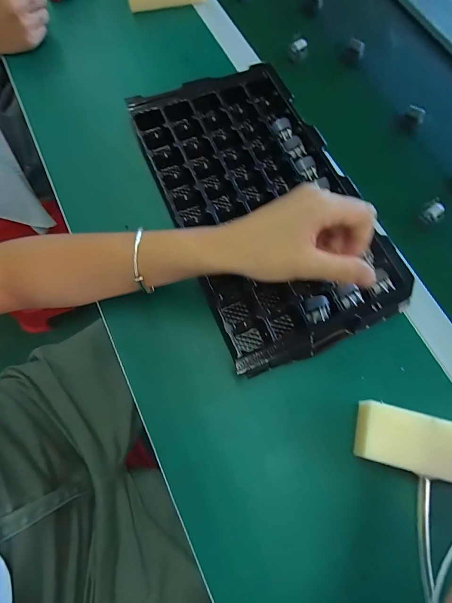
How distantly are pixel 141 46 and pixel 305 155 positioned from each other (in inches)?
13.97

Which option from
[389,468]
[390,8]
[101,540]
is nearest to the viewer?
[389,468]

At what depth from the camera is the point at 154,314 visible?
332mm

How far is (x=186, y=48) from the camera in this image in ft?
1.758

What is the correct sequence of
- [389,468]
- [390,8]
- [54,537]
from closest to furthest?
[389,468] → [54,537] → [390,8]

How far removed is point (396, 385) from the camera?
0.332 m

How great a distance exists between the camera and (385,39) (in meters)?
1.005

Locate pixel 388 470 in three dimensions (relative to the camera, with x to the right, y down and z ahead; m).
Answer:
(0.149, 0.155, 0.298)

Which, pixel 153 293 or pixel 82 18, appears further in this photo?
pixel 82 18

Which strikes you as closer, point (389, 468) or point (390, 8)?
point (389, 468)

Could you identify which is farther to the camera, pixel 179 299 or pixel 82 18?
pixel 82 18

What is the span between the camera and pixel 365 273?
242mm

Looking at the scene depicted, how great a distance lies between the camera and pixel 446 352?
0.343 metres

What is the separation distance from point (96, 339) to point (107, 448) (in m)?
0.151

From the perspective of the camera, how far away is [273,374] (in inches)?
12.87

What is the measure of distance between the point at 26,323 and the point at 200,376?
35.62 inches

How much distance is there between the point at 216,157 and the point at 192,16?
0.322m

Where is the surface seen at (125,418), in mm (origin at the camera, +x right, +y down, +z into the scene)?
(-141, 165, 456)

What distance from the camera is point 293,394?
1.066ft

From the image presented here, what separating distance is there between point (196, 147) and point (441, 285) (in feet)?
1.406

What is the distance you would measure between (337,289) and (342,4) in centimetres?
111.8

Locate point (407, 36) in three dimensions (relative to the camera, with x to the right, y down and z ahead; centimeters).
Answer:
(54.9, -80.1, 97.9)

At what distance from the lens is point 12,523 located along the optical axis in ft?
1.019
